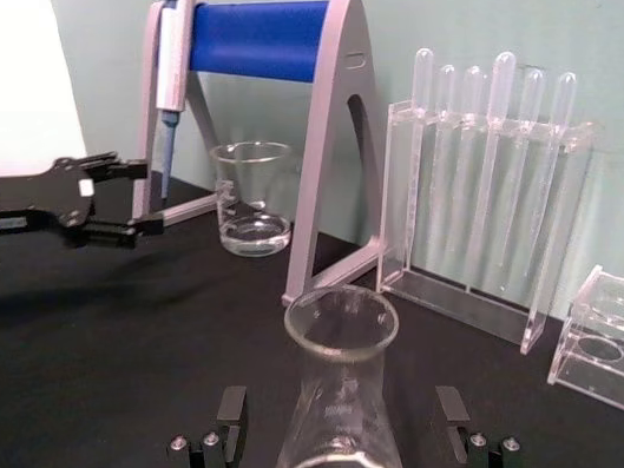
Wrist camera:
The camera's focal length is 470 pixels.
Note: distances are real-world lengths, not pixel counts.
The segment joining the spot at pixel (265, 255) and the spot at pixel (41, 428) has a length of 288mm.
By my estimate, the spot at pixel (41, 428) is 317mm from the camera.
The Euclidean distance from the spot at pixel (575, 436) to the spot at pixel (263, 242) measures 357mm.
